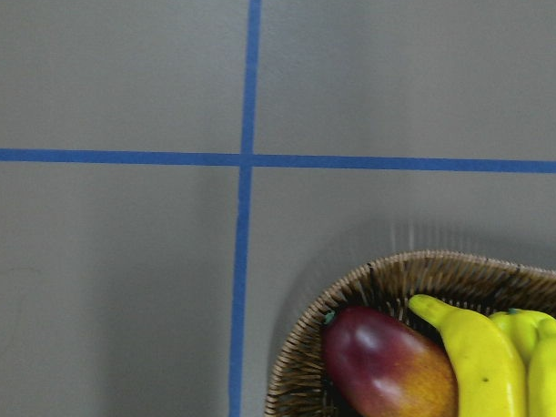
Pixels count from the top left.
How far would I have to move to get from the spot at pixel column 507, row 220 to the spot at pixel column 104, row 291 in a straight line, in meters? No need to be exact.
Around 0.32 m, point to point.
From this vantage point, how far off is the spot at pixel column 247, row 388, in meters? No need to be exact.
About 0.32 m from the camera.
Estimate how far from the lens the spot at pixel column 423, row 118 is. In meters, please. No need to be exact.
Maybe 0.33 m.
Determine whether the spot at pixel column 507, row 220 is located at a distance greater than 0.1 m from the camera. (yes/no)
Yes.
the spot at pixel column 405, row 391 or the spot at pixel column 387, row 14 nearer to camera
The spot at pixel column 405, row 391 is nearer.
Could you estimate how far the spot at pixel column 104, row 291 is from the camera, in meters? No need to be exact.
0.32 m or so.
the spot at pixel column 21, row 383 further than 0.7 m from cam
(yes/no)
No.
Estimate the real-world distance between the spot at pixel column 405, row 391 and the spot at pixel column 247, row 388. In meters, please. No need to be exact.
Somewhere around 0.12 m.
